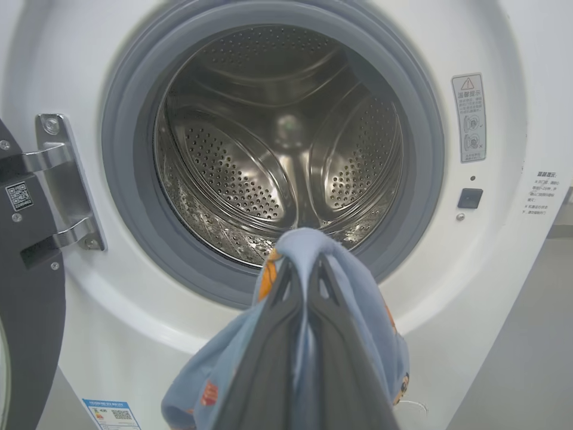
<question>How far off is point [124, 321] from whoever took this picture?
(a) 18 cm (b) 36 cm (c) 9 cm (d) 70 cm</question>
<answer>b</answer>
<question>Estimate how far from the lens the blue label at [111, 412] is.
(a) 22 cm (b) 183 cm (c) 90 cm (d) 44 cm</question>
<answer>d</answer>
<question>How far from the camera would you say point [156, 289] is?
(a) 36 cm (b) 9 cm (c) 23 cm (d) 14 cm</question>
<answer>a</answer>
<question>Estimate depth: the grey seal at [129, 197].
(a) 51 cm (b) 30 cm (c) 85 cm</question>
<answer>b</answer>
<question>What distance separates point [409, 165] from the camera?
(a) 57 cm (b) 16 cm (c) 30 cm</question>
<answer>c</answer>
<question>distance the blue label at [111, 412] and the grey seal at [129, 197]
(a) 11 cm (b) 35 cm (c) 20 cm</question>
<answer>b</answer>
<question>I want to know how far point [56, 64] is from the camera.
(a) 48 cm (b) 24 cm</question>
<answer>b</answer>
